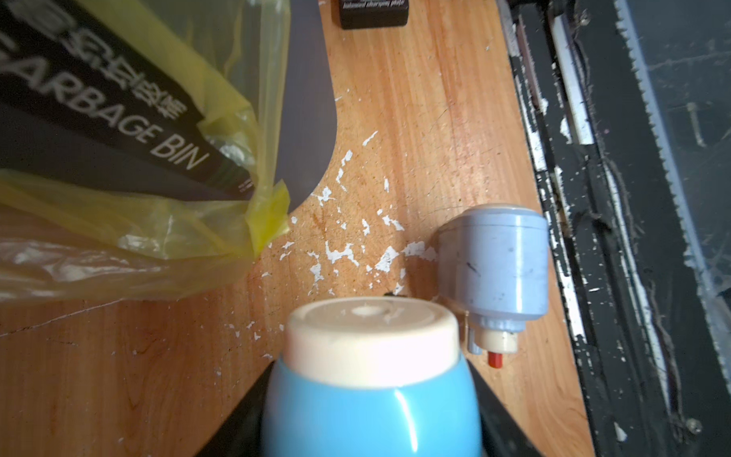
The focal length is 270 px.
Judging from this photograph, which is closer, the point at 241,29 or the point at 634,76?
the point at 241,29

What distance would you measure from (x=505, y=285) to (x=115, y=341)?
315 millimetres

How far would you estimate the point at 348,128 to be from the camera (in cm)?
25.7

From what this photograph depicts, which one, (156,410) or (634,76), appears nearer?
(156,410)

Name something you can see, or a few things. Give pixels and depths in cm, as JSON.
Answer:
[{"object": "pale sharpener", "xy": [495, 267], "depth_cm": 15.4}]

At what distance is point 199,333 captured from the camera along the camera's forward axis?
23.9 cm

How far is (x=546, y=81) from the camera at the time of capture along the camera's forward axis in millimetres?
259

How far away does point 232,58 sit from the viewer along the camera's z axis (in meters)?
0.074

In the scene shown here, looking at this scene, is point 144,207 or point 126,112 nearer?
point 126,112

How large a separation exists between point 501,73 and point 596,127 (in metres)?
0.101

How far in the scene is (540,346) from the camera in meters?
0.228

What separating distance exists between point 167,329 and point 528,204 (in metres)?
0.337

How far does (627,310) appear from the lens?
0.755 ft

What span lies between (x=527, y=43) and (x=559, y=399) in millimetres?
311

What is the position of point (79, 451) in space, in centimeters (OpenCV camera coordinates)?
(-23.5, 17.1, 23.1)

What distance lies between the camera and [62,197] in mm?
76

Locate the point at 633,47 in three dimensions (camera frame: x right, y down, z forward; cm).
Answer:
(26.7, -16.9, 25.7)

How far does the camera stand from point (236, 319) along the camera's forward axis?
0.239 meters
